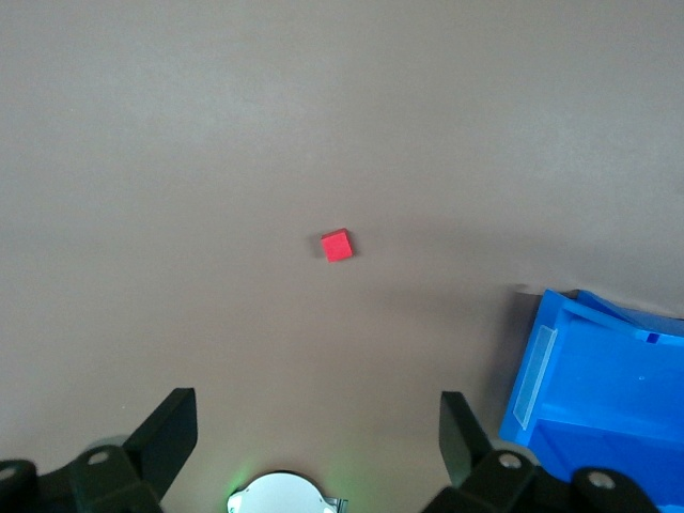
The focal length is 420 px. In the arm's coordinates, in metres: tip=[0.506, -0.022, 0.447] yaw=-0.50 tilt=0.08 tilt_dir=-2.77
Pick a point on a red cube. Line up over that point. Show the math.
Red cube: pixel (336, 243)
Spot straight below the gripper: (353, 258)
Offset right in the picture ≈ -0.023 m
Offset up in the picture ≈ 0.026 m
Picture right, in the arm's axes = (cos(yaw), sin(yaw)) = (cos(-0.50), sin(-0.50)) = (0.878, -0.479)
Picture up, in the arm's axes = (-sin(yaw), cos(yaw)) = (0.479, 0.878)
Move = offset right × picture right + offset up × picture up = -0.023 × (0.878, -0.479) + 0.026 × (0.479, 0.878) = (-0.008, 0.034) m
New position = tip + move = (0.506, -0.022) + (-0.008, 0.034) = (0.498, 0.012) m
Length of the move = √((-0.008)² + 0.034²) = 0.035 m
Lined up already (within 0.02 m)? 0.035 ≥ 0.02, so no
